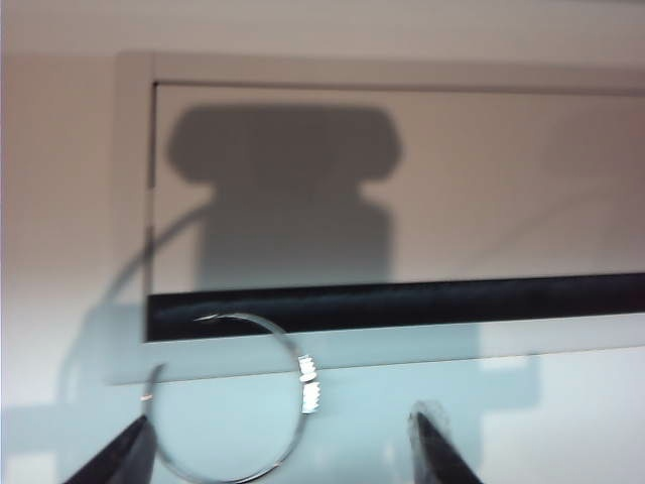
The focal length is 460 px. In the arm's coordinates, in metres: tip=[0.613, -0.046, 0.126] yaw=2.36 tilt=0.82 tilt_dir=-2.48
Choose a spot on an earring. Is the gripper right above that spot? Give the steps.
Earring: pixel (234, 398)
Where the gripper would land: (277, 394)
Offset right in the image ≈ -0.015 m
Offset up in the image ≈ -0.002 m
Image right, in the arm's axes = (cos(yaw), sin(yaw)) = (cos(2.36), sin(2.36)) = (-0.710, 0.704)
Image up, in the arm's axes = (-sin(yaw), cos(yaw)) = (-0.704, -0.710)
Move = offset right × image right + offset up × image up = -0.015 × (-0.710, 0.704) + (-0.002) × (-0.704, -0.710) = (0.012, -0.009) m
New position = tip + move = (0.613, -0.046) + (0.012, -0.009) = (0.625, -0.055) m
Length of the move = √(0.012² + (-0.009)²) = 0.015 m
Lined up (within 0.02 m)? 0.015 < 0.02, so yes
